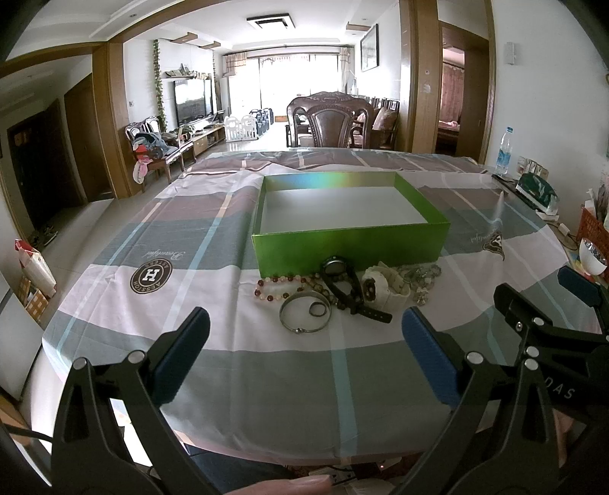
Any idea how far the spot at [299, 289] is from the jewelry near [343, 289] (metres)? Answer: 0.056 metres
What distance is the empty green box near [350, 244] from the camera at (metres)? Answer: 0.287 metres
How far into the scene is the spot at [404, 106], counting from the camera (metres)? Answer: 2.027 metres
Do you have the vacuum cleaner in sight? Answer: No
